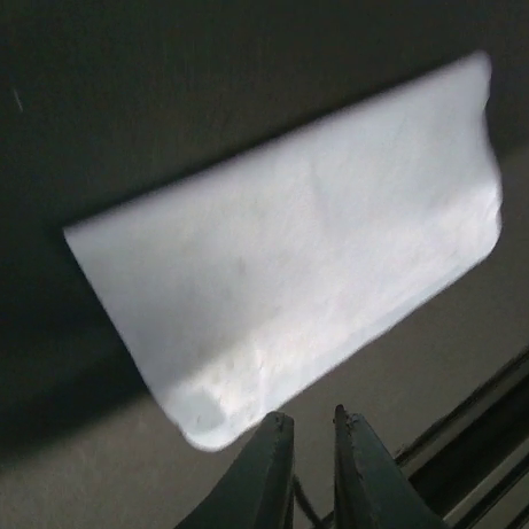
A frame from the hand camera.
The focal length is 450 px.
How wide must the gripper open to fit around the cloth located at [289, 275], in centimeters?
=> 7.1 centimeters
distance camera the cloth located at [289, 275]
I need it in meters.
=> 0.131 meters
